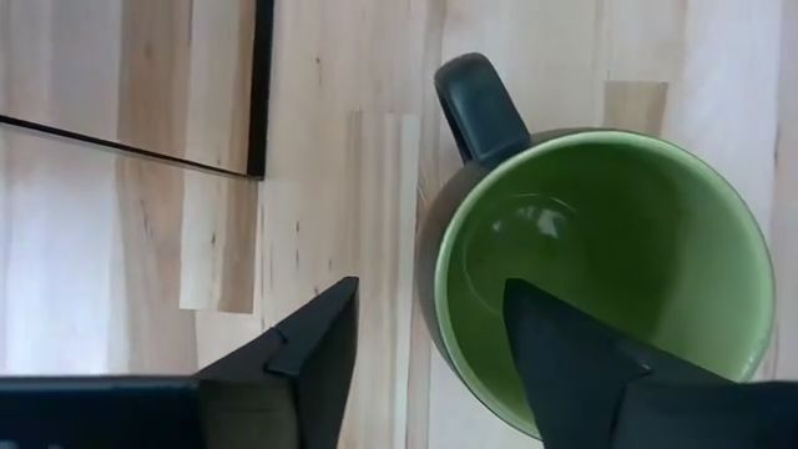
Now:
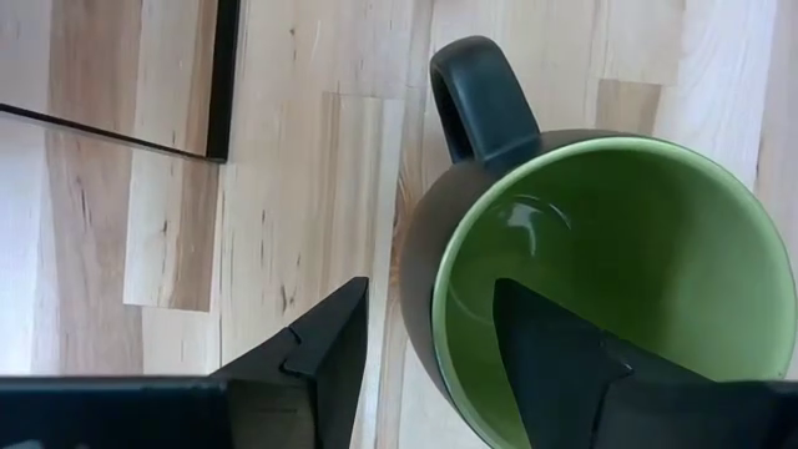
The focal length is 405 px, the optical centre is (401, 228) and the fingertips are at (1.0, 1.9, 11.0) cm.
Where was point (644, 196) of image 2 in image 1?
[634, 187]
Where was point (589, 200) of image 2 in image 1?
[591, 195]
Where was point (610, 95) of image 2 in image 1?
[617, 96]
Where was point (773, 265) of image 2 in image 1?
[754, 256]
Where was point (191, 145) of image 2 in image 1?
[234, 165]
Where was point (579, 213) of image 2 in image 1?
[584, 209]
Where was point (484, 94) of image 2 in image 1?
[478, 102]
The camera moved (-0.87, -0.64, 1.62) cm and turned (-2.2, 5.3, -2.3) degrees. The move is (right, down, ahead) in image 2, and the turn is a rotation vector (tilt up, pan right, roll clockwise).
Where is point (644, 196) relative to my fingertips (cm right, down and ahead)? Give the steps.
In image 1: (634, 187)
Lens distortion: small
Without the rotation = (634, 187) rotated by (2.2, -5.3, 2.3) degrees = (589, 182)
Disparity in x = 589 - 644 = -55 px
Pixels from centre = 589 - 401 = 188 px
Depth = (focal length * move right - pixels from centre * move ahead) / disparity = (405 * (-0.87) - 188 * 1.62) / (-55) = (-352.35 - 304.56) / (-55) = -656.91 / (-55) = 11.9 cm
Right of the camera = (x - centre x) * depth / focal length = (644 - 401) * 11.9 / 405 = 7.1 cm
Down from the camera = (y - centre y) * depth / focal length = (196 - 228) * 11.9 / 405 = -0.9 cm
Offset = (right, down, depth) - fingertips = (7.1, -0.9, 11.9) - (1.0, 1.9, 11.0) = (6.1, -2.8, 0.9) cm
Between the fingers? no
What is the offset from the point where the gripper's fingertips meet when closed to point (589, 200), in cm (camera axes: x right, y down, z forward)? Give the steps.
In image 1: (591, 195)
Lens distortion: small
Without the rotation = (591, 195) rotated by (2.2, -5.3, 2.3) degrees = (549, 187)
Disparity in x = 549 - 589 = -40 px
Pixels from centre = 549 - 401 = 148 px
Depth = (focal length * move right - pixels from centre * move ahead) / disparity = (405 * (-0.87) - 148 * 1.62) / (-40) = (-352.35 - 239.76) / (-40) = -592.11 / (-40) = 14.8 cm
Right of the camera = (x - centre x) * depth / focal length = (589 - 401) * 14.8 / 405 = 6.9 cm
Down from the camera = (y - centre y) * depth / focal length = (200 - 228) * 14.8 / 405 = -1.0 cm
Offset = (right, down, depth) - fingertips = (6.9, -1.0, 14.8) - (1.0, 1.9, 11.0) = (5.9, -2.9, 3.8) cm
Between the fingers? no
